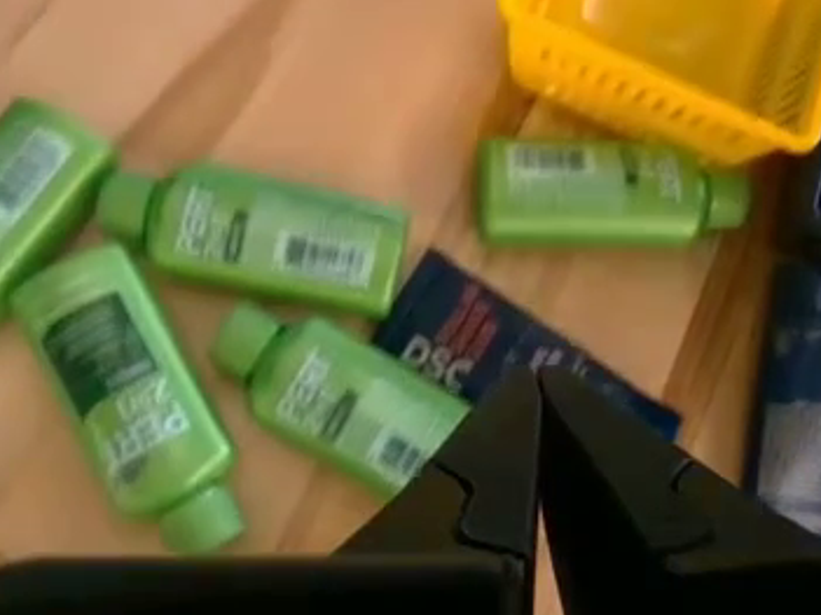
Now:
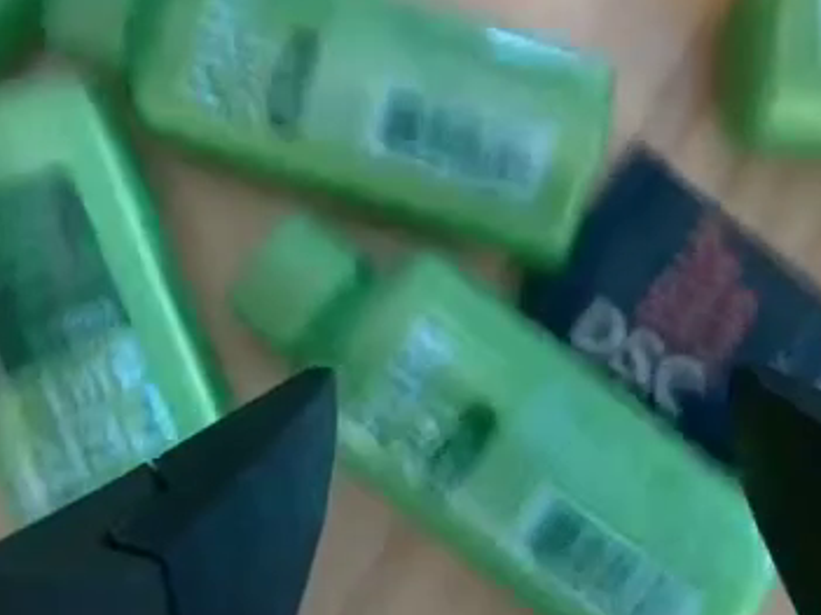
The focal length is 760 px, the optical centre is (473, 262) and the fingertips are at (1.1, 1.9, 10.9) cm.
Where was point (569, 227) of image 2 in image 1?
[389, 297]
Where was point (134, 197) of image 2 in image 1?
[152, 305]
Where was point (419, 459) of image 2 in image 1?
[319, 423]
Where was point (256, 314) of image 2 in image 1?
[227, 359]
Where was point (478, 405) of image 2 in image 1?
[348, 393]
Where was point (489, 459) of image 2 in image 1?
[353, 418]
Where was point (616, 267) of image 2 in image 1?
[422, 316]
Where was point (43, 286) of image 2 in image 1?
[109, 357]
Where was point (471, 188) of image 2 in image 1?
[334, 282]
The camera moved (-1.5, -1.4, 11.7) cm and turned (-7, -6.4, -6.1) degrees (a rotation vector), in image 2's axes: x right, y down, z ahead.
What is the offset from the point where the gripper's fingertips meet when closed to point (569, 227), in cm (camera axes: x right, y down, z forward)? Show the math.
Same point in image 1: (389, 297)
Lens distortion: small
Corrected for the turn = (389, 297) rotated by (7, 6.4, 6.1) degrees = (476, 200)
Disparity in x = 476 - 569 = -93 px
Pixels from centre = 476 - 473 = 3 px
Depth = (focal length × move right - pixels from centre × move ahead) / disparity = (760 × (-1.5) - 3 × 11.7) / (-93) = (-1140 - 35.1) / (-93) = -1175.1 / (-93) = 12.6 cm
Right of the camera = (x - centre x) × depth / focal length = (569 - 473) × 12.6 / 760 = 1.6 cm
Down from the camera = (y - centre y) × depth / focal length = (227 - 262) × 12.6 / 760 = -0.6 cm
From the fingertips = (right, down, depth) - fingertips = (1.6, -0.6, 12.6) - (1.1, 1.9, 10.9) = (0.5, -2.5, 1.7) cm
Between the fingers? no
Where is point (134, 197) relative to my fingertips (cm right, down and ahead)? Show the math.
Same point in image 1: (152, 305)
Lens distortion: small
Corrected for the turn = (152, 305) rotated by (7, 6.4, 6.1) degrees = (249, 184)
Disparity in x = 249 - 134 = 115 px
Pixels from centre = 249 - 473 = -224 px
Depth = (focal length × move right - pixels from centre × move ahead) / disparity = (760 × (-1.5) - (-224) × 11.7) / 115 = (-1140 - (-2620.8)) / 115 = 1480.8 / 115 = 12.9 cm
Right of the camera = (x - centre x) × depth / focal length = (134 - 473) × 12.9 / 760 = -5.8 cm
Down from the camera = (y - centre y) × depth / focal length = (197 - 262) × 12.9 / 760 = -1.1 cm
From the fingertips = (right, down, depth) - fingertips = (-5.8, -1.1, 12.9) - (1.1, 1.9, 10.9) = (-6.9, -3.0, 2.0) cm
Between the fingers? no
